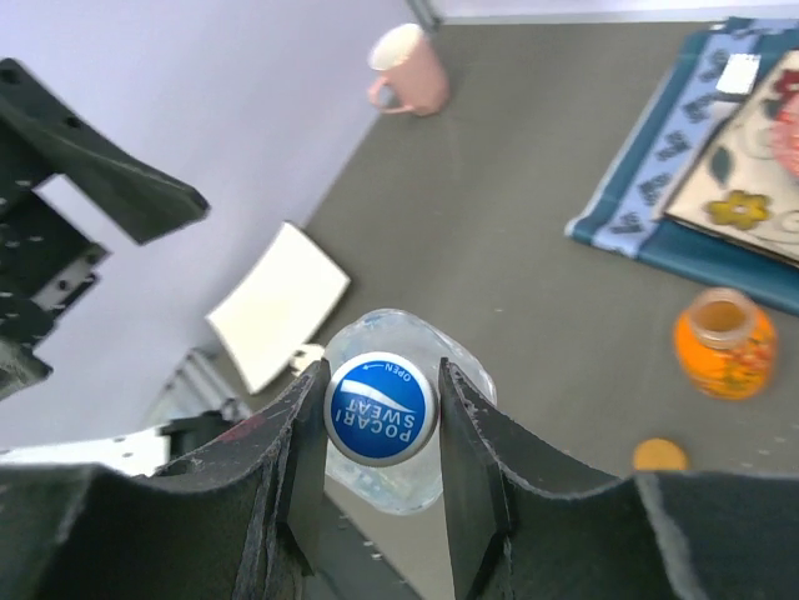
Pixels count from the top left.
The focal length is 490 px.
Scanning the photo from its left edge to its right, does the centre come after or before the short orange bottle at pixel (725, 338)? before
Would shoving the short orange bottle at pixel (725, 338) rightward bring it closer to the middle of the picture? no
